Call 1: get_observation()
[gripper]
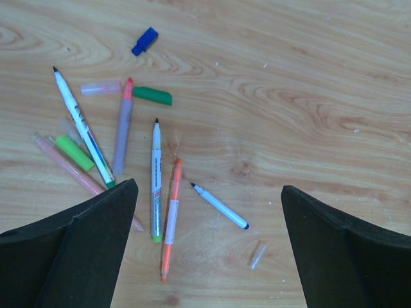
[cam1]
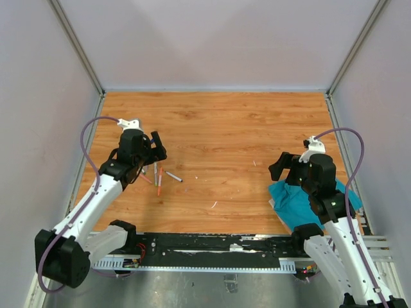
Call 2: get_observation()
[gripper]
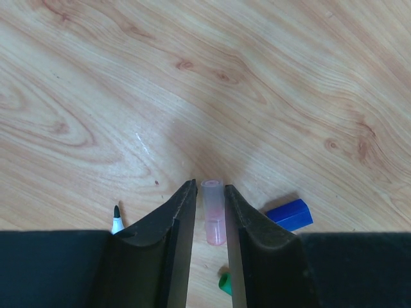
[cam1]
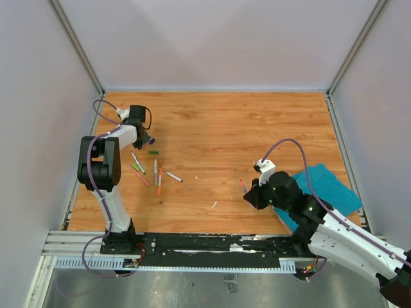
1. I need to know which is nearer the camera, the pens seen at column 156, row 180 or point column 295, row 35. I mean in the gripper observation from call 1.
the pens seen at column 156, row 180
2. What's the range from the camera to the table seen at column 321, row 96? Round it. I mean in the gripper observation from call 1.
Depth: 34 cm.
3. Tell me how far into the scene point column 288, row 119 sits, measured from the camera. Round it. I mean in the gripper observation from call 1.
I'd say 33 cm.
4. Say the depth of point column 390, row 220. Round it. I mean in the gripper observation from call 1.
Approximately 37 cm.
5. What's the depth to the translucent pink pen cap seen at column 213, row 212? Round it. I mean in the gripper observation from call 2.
15 cm from the camera.
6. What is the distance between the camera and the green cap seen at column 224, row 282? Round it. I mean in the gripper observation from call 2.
Close to 16 cm.
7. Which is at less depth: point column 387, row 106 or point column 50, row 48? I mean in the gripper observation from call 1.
That would be point column 50, row 48.
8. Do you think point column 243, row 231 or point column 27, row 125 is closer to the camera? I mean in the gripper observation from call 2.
Point column 243, row 231 is in front.
